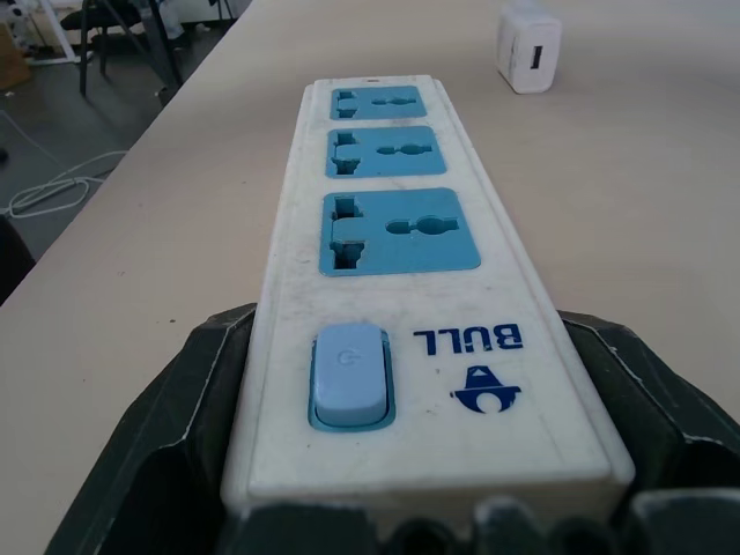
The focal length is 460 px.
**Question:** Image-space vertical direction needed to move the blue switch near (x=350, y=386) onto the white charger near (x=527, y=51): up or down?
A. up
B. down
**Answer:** A

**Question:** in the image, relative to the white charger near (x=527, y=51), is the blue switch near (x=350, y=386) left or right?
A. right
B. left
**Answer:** B

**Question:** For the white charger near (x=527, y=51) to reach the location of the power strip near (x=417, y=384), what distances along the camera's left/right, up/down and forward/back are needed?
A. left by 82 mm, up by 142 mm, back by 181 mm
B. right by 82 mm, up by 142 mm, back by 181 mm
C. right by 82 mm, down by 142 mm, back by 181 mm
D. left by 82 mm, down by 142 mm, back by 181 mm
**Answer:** D

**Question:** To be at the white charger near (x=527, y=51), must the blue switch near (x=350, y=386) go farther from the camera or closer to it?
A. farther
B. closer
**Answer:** A

